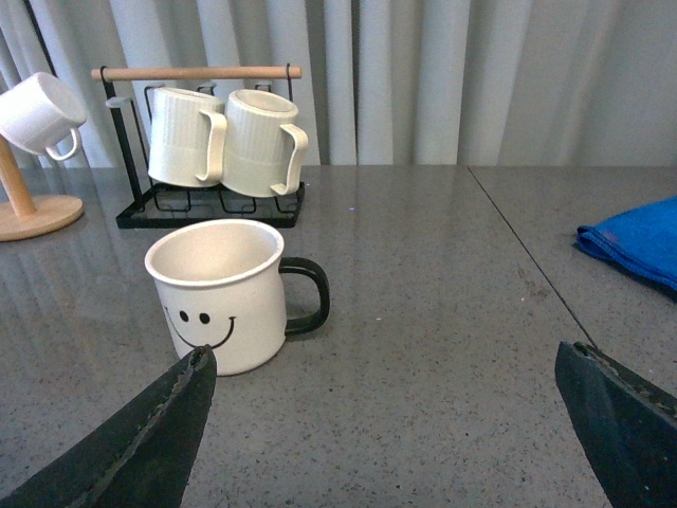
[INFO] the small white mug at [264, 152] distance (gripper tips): 393 millimetres
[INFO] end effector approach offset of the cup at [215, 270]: 223 millimetres
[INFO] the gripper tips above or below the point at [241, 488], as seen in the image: Above
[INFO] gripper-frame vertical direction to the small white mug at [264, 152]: Down
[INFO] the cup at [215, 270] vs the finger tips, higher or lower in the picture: Higher
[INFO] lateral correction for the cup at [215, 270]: Left
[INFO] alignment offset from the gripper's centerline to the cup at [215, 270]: Left 112 millimetres / down 115 millimetres
